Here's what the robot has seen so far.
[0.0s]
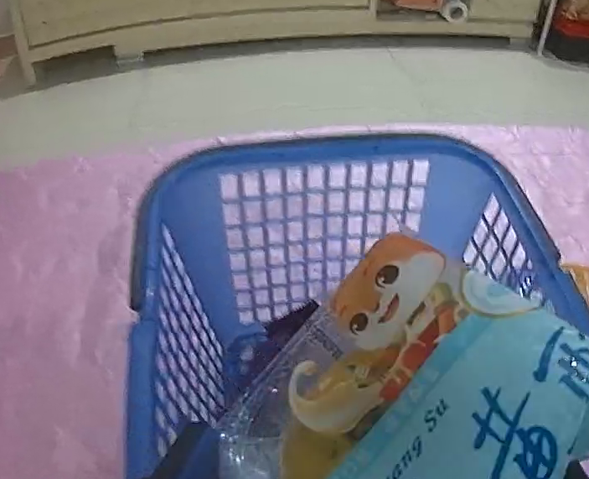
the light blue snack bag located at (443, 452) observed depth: 77 mm.
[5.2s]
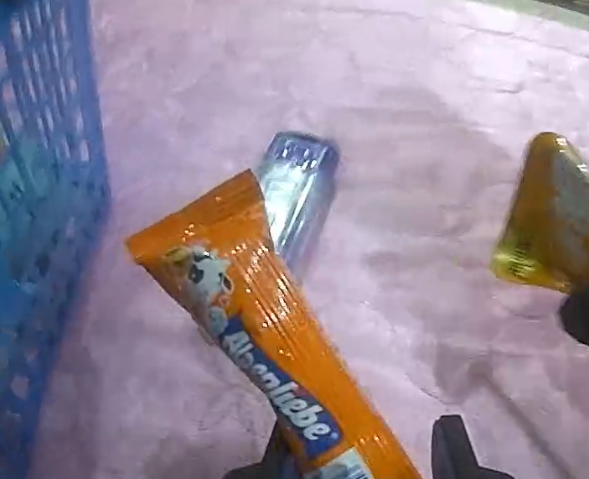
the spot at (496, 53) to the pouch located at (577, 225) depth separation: 157 mm.
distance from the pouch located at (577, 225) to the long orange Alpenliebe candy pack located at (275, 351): 104 mm.
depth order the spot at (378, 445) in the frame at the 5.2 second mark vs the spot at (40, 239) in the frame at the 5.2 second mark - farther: The spot at (40, 239) in the frame at the 5.2 second mark.
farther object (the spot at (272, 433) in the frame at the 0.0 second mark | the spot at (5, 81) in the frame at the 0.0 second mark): The spot at (5, 81) in the frame at the 0.0 second mark.
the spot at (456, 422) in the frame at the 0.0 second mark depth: 78 mm.
